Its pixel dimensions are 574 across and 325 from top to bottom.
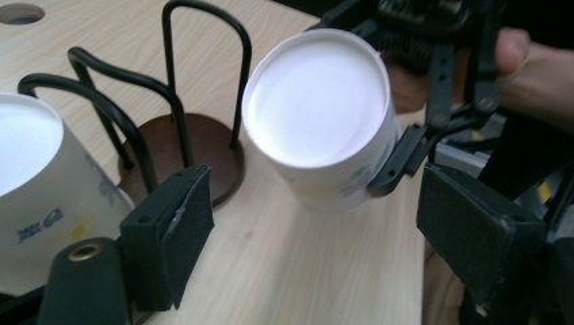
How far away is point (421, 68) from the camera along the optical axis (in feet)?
0.56

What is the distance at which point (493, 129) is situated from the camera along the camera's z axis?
60.82 inches

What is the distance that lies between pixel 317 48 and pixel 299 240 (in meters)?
0.17

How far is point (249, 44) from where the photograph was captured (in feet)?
0.65

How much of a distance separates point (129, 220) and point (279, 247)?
187 millimetres

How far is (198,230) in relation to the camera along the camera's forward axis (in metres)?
0.09

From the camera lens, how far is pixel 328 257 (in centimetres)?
24.3

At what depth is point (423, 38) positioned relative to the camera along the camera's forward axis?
163 mm

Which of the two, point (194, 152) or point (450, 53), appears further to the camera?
point (194, 152)

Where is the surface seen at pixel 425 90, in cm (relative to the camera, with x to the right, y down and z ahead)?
(8.6, -4.5, 18.3)

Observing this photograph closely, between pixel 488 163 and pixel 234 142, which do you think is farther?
pixel 488 163

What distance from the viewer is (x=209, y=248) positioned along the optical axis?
228mm

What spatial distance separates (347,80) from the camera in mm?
105

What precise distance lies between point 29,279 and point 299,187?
0.394ft

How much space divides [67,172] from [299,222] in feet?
0.59

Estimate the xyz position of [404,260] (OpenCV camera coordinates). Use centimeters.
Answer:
(10.1, 8.5, 25.4)

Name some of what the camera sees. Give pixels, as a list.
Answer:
- black wire holder [168, 62]

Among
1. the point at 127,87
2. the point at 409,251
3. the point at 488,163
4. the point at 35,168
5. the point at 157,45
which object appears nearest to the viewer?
the point at 35,168
